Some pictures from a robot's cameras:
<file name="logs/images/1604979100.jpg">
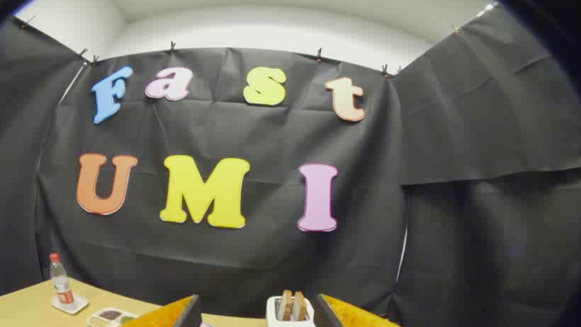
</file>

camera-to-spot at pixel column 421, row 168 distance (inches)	34.6
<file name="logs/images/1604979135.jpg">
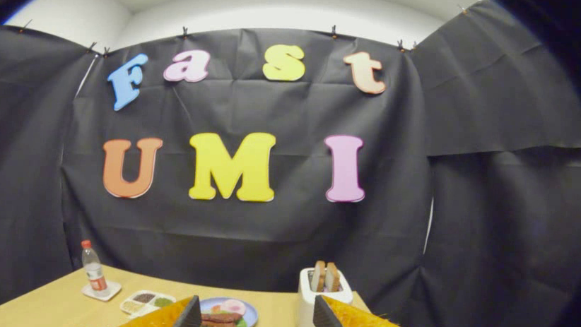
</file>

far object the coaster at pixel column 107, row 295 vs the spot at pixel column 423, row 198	spot at pixel column 423, row 198
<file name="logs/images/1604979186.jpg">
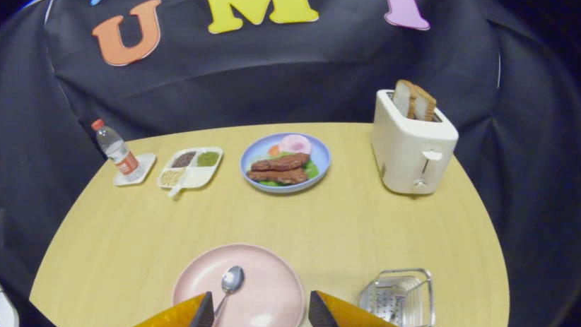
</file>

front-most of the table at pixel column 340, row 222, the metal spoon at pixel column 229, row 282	metal spoon
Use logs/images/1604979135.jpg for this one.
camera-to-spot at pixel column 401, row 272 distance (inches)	31.5
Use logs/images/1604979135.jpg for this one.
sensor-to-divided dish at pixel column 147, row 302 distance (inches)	17.8
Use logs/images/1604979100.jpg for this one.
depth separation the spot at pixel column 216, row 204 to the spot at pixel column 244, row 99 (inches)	6.4
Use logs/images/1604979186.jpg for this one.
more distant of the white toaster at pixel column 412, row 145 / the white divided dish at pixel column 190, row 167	white divided dish
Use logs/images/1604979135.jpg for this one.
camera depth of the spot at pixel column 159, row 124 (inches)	34.7
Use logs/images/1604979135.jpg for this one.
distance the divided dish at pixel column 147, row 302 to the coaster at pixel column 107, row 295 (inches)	6.1
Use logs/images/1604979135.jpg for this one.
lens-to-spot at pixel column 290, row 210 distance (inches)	33.9
